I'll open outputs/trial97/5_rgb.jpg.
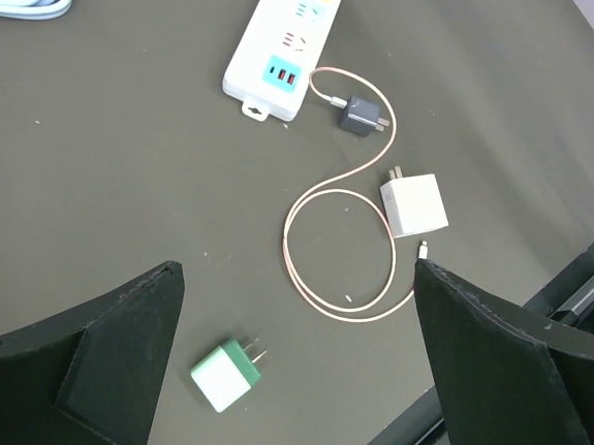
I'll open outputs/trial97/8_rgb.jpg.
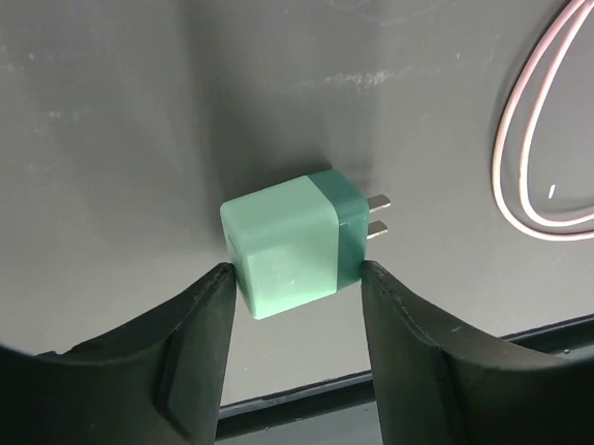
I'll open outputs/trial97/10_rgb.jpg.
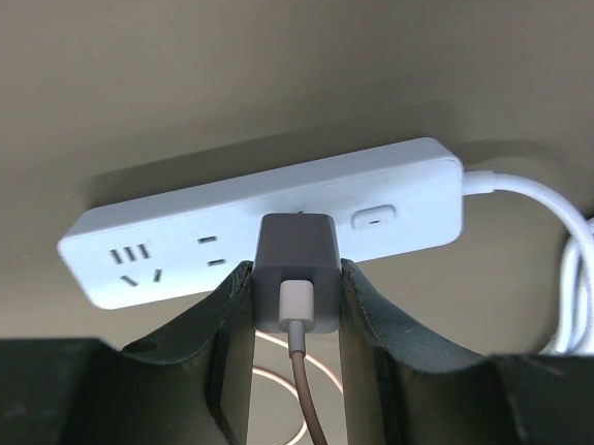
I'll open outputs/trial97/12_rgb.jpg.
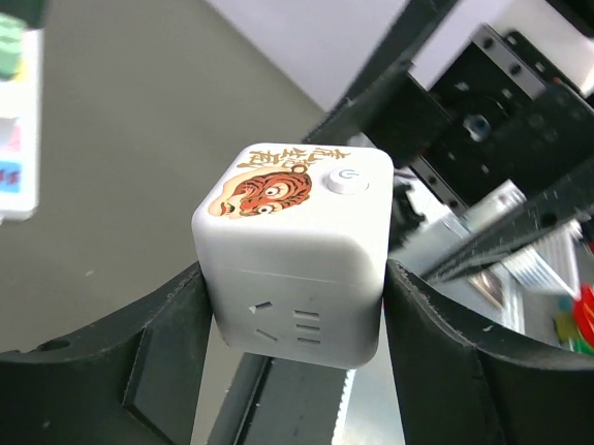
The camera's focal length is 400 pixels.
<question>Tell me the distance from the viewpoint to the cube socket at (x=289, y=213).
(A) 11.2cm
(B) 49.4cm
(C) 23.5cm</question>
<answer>A</answer>
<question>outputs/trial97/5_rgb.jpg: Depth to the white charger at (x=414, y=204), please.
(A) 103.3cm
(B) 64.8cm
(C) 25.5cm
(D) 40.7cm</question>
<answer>D</answer>
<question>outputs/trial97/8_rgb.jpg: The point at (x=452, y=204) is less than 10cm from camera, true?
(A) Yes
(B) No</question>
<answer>B</answer>
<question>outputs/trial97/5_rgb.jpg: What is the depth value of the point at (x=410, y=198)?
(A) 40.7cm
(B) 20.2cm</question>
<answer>A</answer>
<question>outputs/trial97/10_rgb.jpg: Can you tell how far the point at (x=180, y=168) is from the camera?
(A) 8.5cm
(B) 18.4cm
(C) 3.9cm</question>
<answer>B</answer>
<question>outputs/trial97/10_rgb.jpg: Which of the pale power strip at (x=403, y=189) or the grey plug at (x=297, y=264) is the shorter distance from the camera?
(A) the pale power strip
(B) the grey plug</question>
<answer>B</answer>
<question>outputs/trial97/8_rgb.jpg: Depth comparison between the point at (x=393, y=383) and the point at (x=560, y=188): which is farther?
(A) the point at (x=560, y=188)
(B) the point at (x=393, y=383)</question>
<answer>A</answer>
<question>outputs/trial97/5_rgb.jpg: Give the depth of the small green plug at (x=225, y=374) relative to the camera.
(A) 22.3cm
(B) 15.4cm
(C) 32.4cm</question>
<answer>C</answer>
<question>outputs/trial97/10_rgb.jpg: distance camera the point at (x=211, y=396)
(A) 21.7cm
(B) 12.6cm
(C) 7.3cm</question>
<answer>C</answer>
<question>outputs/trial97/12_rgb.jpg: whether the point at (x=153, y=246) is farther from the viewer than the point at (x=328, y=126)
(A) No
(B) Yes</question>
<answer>B</answer>
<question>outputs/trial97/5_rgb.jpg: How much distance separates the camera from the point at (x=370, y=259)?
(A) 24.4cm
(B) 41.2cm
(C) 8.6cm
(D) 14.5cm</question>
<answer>B</answer>
